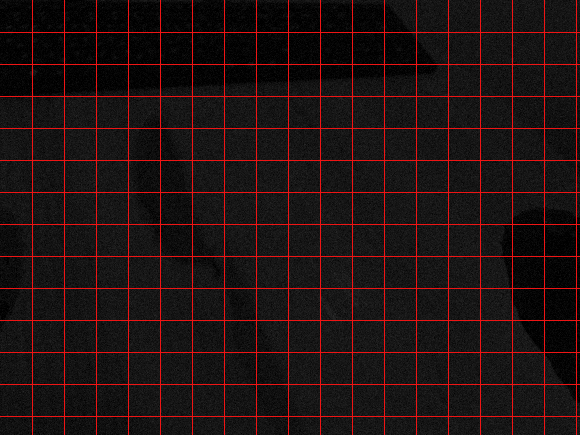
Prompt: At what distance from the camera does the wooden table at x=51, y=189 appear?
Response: The wooden table at x=51, y=189 lies at roughly 37.1 centimetres from the camera.

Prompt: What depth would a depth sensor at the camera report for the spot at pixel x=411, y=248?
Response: The range from the camera to the spot at pixel x=411, y=248 is 38.5 centimetres.

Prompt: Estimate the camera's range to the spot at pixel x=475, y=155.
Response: The camera sees the spot at pixel x=475, y=155 at a depth of 48.0 centimetres.

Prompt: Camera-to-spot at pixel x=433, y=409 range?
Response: The depth of the spot at pixel x=433, y=409 is 24.6 centimetres.

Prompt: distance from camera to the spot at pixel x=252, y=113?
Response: The spot at pixel x=252, y=113 lies at roughly 46.8 centimetres from the camera.

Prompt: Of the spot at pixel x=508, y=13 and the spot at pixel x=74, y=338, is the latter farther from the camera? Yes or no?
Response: No

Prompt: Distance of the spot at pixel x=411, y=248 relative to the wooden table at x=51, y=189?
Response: Going straight from the wooden table at x=51, y=189 to the spot at pixel x=411, y=248 covers 23.0 centimetres.

